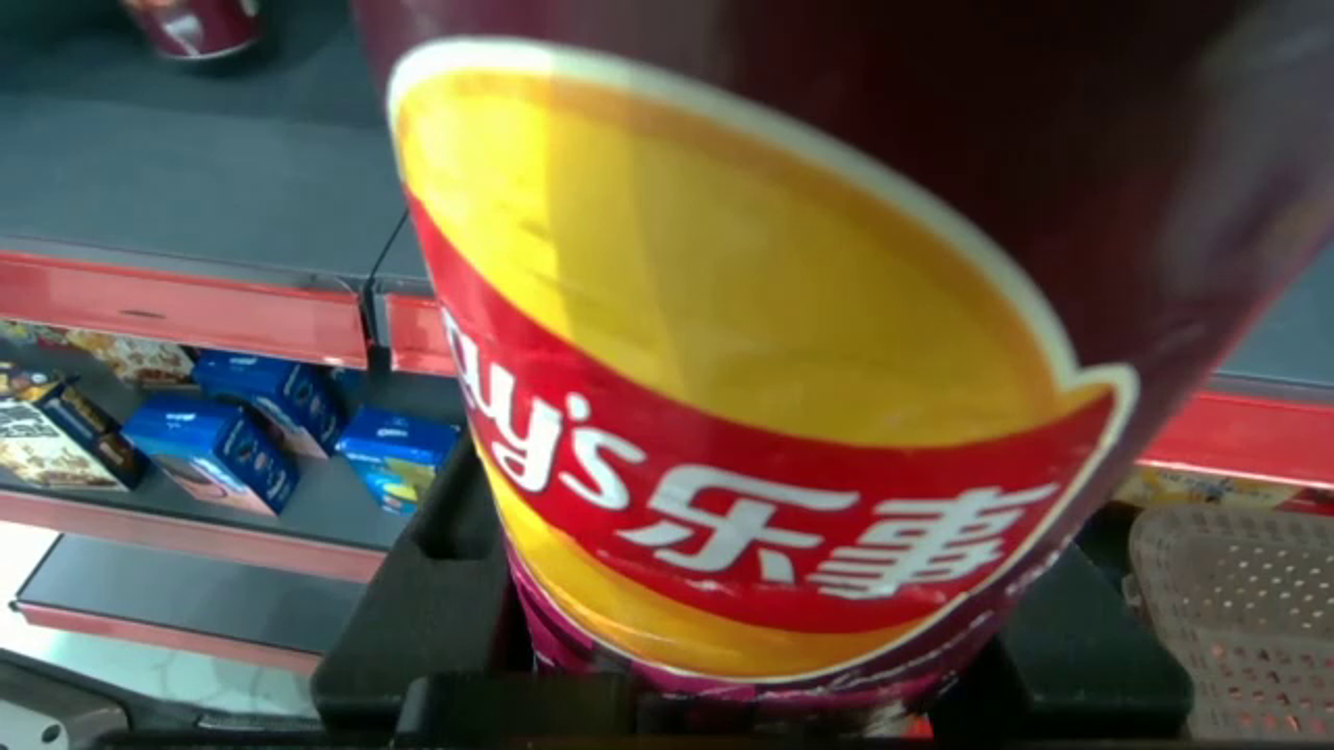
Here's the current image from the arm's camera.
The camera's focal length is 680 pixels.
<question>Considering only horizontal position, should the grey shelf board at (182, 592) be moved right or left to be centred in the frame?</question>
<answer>Right.</answer>
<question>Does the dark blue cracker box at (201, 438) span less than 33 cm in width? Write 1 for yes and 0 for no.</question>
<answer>1</answer>
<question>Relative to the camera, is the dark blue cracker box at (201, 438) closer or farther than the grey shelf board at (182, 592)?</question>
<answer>Closer.</answer>
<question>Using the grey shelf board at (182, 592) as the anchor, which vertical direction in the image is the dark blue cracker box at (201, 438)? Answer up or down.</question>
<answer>Up.</answer>
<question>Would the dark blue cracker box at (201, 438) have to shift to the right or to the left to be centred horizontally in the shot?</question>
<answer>Right.</answer>
